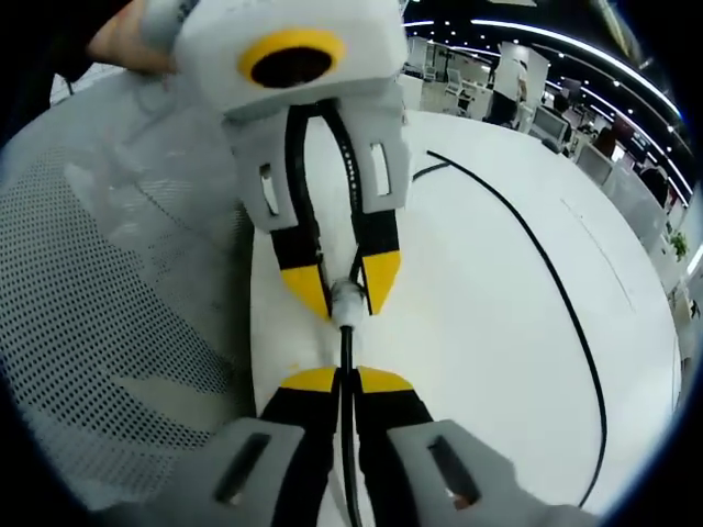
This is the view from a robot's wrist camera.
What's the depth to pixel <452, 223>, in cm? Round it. approximately 24 centimetres
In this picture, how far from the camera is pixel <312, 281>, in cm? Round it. approximately 12 centimetres
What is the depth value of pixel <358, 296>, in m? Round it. approximately 0.14 metres
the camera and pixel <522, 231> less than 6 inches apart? no
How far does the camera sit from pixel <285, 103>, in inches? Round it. approximately 3 inches
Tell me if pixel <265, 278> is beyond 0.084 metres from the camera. yes
